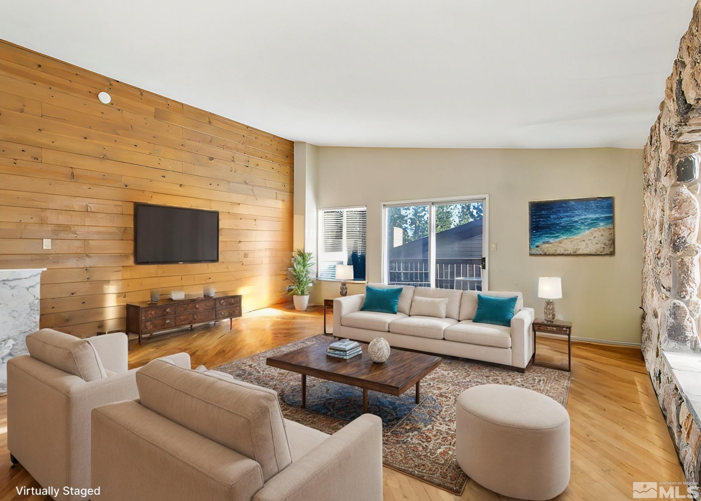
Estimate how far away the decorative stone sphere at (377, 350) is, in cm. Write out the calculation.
Edges: (379, 337), (379, 363)
Physical span: about 20.6 cm
Span in the image = 363 - 337 = 26 px
Focal length: about 390 px
Distance = focal length * physical span / span in the image = 390 * 20.6 / 26 = 309.0 cm
